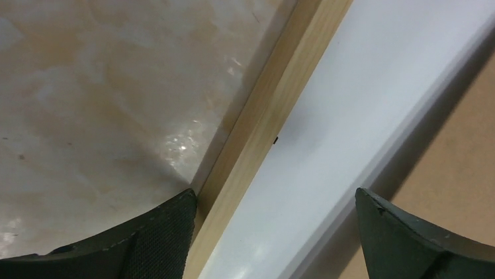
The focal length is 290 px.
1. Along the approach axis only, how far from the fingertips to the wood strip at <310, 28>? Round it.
About 4cm.
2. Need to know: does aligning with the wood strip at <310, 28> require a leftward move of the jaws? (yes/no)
No.
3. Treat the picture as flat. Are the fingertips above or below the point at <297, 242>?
Above.
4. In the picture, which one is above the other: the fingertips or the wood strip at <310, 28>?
The wood strip at <310, 28>.
